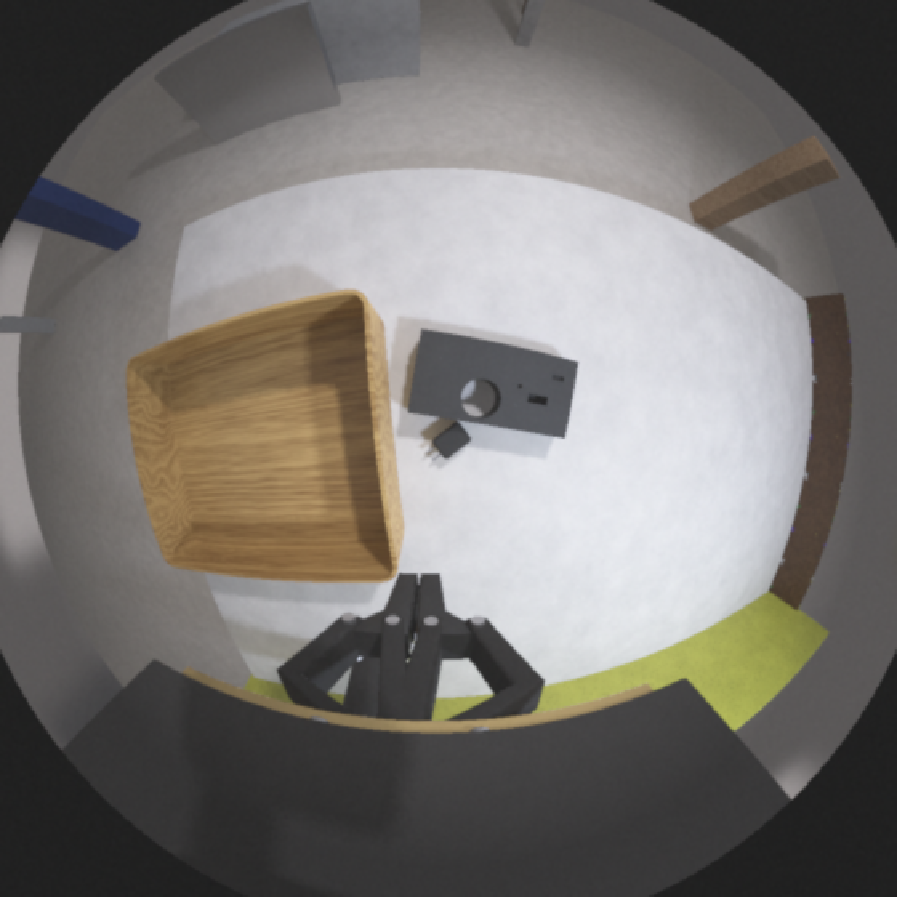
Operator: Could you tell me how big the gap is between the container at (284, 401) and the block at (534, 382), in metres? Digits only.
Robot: 0.025
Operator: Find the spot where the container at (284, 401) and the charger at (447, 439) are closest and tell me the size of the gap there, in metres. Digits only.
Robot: 0.042
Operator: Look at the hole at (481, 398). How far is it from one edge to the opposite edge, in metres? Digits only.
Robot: 0.050
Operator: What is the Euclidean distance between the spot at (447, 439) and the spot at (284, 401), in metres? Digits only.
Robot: 0.238
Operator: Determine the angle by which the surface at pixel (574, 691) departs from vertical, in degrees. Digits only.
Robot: 0
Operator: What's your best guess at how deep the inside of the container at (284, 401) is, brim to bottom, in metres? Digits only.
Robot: 0.102
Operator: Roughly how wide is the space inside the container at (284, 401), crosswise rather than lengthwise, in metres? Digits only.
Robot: 0.318
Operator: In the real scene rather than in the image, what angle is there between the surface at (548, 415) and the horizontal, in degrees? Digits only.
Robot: 0
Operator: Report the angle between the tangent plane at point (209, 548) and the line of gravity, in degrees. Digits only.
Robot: 0
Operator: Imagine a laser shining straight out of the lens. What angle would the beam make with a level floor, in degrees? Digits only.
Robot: 79
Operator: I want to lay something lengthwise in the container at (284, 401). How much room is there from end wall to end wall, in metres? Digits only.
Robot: 0.392
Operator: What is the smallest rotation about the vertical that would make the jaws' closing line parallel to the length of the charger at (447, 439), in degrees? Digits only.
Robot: 37
